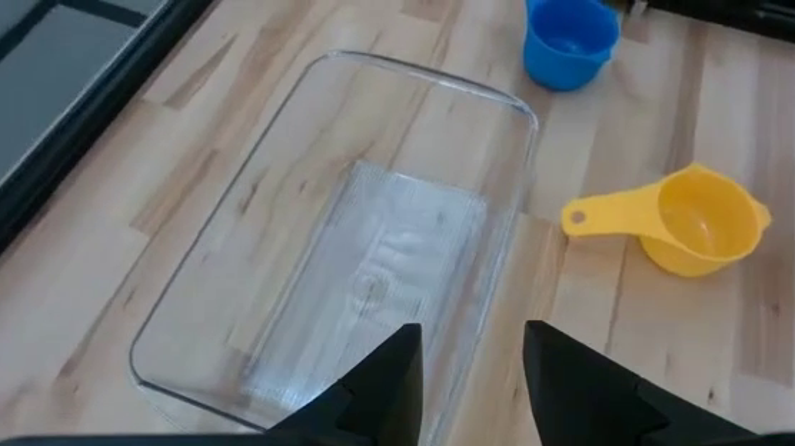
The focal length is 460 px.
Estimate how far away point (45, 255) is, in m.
0.35
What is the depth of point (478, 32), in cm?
46.2
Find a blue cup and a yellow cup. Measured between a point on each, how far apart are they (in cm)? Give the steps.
Blue cup: pixel (574, 27), depth ≈ 42.4 cm
Yellow cup: pixel (698, 220), depth ≈ 36.1 cm
Difference in the image plane ≈ 20.0 cm
Depth difference = 42.4 − 36.1 = 6.3 cm
Straight-line distance = √(difference in the image plane² + depth difference²) = √(20.0² + 6.3²) = 21.0 cm
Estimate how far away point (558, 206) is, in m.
0.38
